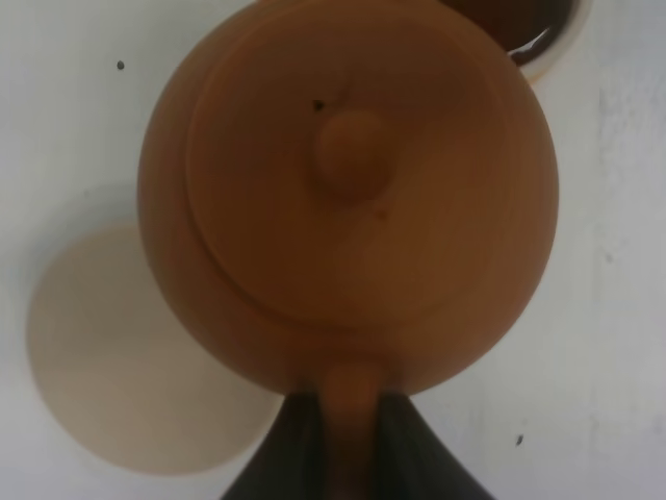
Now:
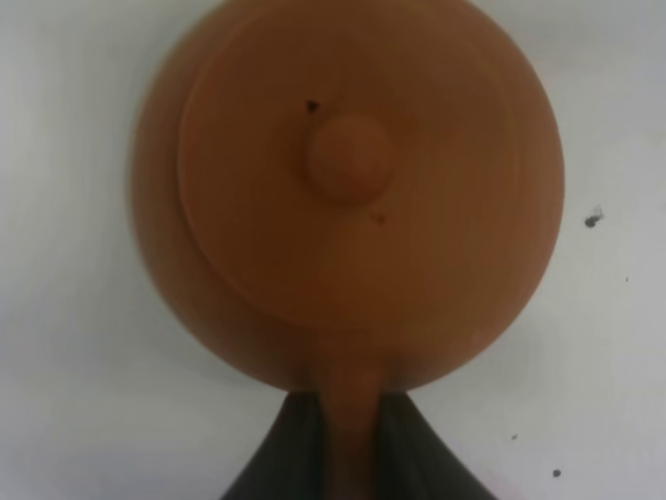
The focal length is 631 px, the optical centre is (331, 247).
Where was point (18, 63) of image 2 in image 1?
out of view
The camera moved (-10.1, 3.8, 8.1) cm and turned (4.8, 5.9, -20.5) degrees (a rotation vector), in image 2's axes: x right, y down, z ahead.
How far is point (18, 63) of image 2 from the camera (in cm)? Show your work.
Match in image 1: out of view, so can't triangulate
Estimated depth ≈ 16.5 cm
